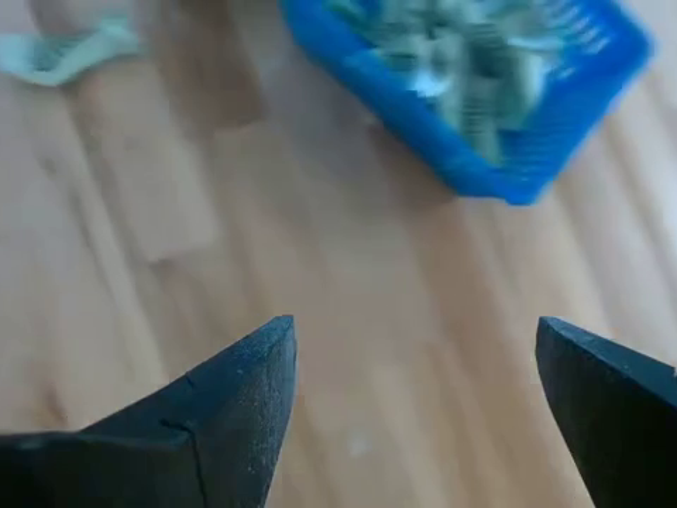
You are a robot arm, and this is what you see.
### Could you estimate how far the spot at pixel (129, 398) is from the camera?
The spot at pixel (129, 398) sits about 21.3 cm away.

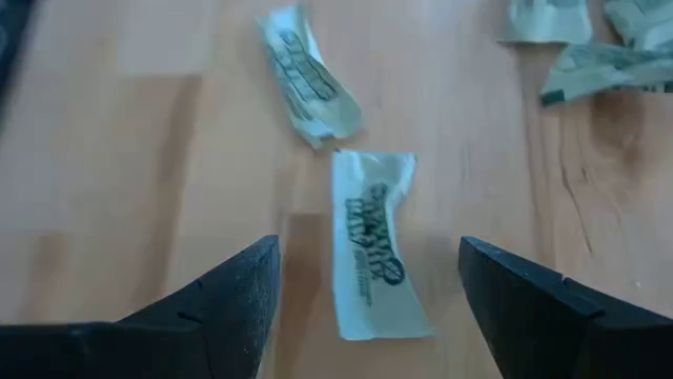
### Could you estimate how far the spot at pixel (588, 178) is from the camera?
The spot at pixel (588, 178) sits about 11.3 cm away.

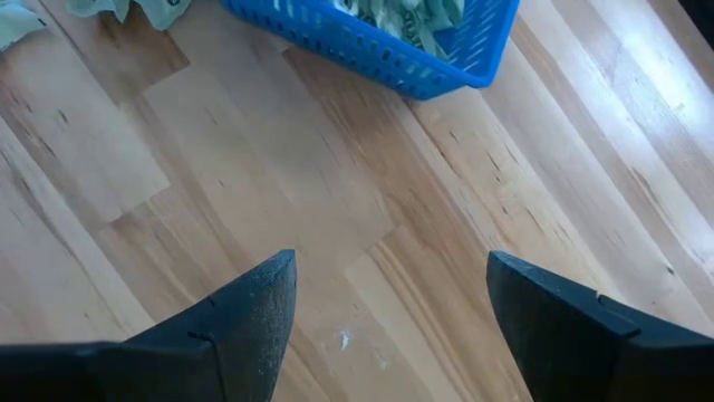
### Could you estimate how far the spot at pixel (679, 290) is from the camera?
The spot at pixel (679, 290) sits about 23.7 cm away.

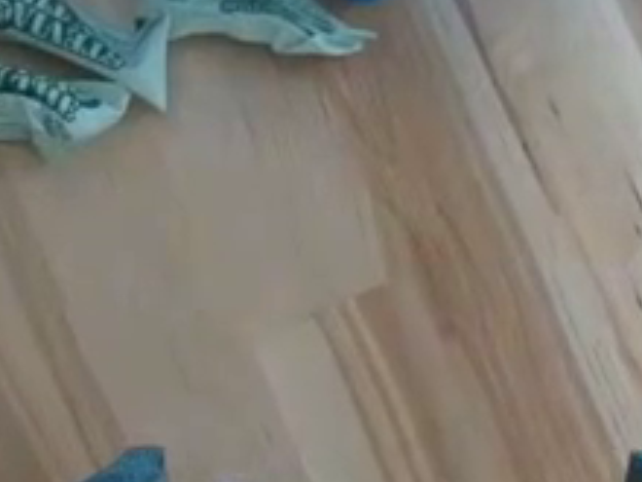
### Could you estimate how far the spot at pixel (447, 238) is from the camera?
The spot at pixel (447, 238) sits about 24.1 cm away.

